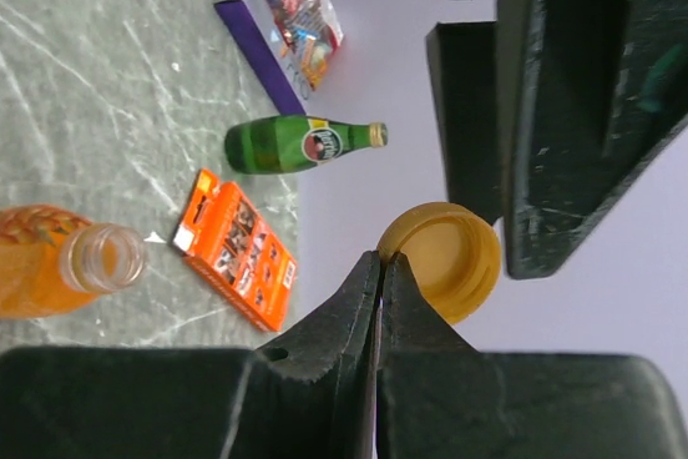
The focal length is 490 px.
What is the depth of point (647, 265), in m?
0.615
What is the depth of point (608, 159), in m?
0.117
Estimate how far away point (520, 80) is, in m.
0.108
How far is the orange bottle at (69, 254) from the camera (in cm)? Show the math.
Physical size ≈ 5.6 cm
Endpoints: (69, 212), (69, 311)
Size in pixels = 311 - 212 = 99 px
Distance = focal length * physical size / size in pixels = 490 * 5.6 / 99 = 27.7 cm
